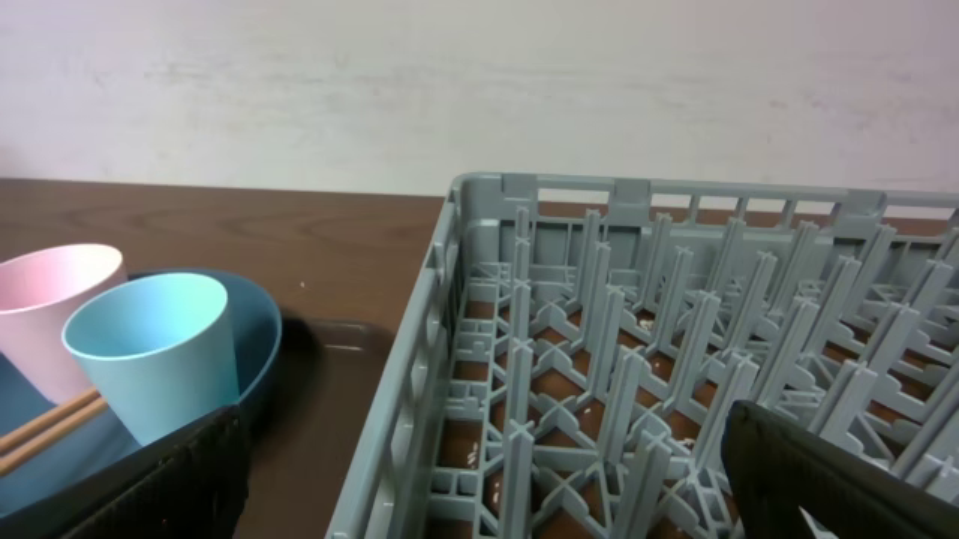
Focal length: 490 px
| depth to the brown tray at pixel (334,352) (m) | 0.36 |
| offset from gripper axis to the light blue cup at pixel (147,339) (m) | left by 0.19 and down by 0.09 |
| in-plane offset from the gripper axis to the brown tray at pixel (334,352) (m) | left by 0.11 and down by 0.14 |
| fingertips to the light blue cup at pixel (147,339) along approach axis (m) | 0.17 |
